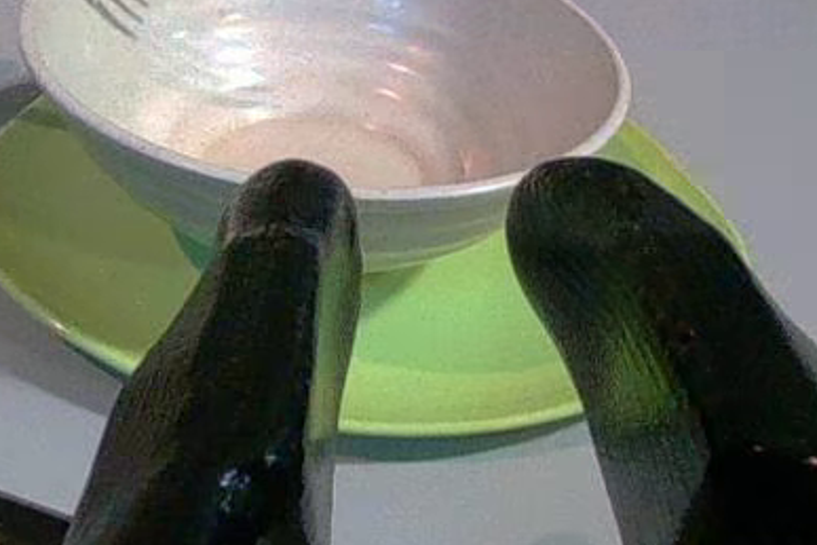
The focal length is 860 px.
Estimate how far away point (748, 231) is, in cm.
29.1
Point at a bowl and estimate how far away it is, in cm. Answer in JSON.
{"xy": [393, 58], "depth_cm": 28.7}
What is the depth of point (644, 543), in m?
0.076
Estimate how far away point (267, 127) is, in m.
0.274
